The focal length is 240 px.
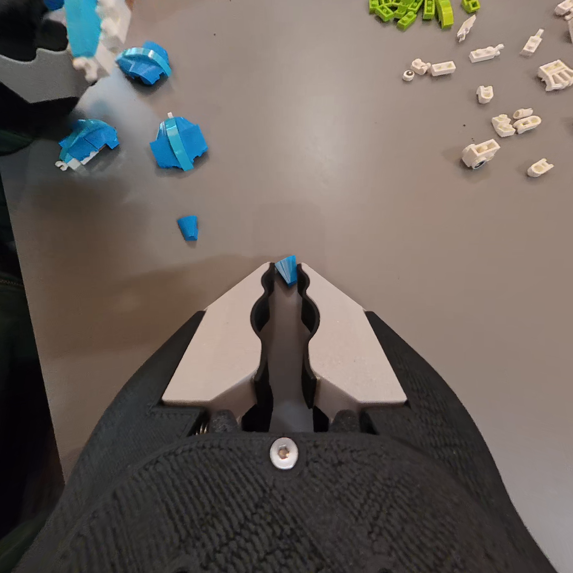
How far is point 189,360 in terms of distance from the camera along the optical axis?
0.076m

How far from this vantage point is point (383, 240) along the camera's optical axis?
0.157 m

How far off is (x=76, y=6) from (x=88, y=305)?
0.488 feet

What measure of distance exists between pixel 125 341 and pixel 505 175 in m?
0.274

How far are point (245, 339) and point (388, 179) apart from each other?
0.154 meters

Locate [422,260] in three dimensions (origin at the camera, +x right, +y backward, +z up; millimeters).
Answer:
(85, -151, 16)

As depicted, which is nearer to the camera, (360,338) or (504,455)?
(360,338)

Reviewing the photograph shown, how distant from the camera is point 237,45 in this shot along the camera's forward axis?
22.5 cm

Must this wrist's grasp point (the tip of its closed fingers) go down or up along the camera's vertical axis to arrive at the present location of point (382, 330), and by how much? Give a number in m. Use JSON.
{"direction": "down", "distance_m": 0.029}

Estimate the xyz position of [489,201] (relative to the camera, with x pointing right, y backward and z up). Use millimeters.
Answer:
(133, -158, 56)

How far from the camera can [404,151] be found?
175 mm

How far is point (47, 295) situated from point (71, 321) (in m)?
0.030

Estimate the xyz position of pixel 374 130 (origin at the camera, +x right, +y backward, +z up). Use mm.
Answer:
(67, -183, 119)

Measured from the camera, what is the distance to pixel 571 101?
17.4cm

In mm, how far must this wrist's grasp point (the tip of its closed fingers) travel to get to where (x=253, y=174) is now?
81

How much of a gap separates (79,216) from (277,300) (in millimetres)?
169

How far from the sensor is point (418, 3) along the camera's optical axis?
0.211m

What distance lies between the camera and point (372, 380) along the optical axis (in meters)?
0.069

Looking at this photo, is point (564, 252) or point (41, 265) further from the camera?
point (41, 265)

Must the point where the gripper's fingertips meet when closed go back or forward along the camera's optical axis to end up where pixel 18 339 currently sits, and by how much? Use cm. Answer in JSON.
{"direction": "forward", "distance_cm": 4.3}

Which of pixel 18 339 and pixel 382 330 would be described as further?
pixel 18 339

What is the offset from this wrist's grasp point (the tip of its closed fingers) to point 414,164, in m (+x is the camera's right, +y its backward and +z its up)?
(0.092, -0.018, 0.074)

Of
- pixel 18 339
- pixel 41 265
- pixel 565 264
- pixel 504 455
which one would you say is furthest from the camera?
pixel 18 339

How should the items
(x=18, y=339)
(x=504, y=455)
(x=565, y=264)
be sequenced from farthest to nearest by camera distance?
(x=18, y=339)
(x=565, y=264)
(x=504, y=455)

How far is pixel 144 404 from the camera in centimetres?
6.3

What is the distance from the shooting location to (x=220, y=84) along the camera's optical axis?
0.212 m

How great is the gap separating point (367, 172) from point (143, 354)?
19.4cm
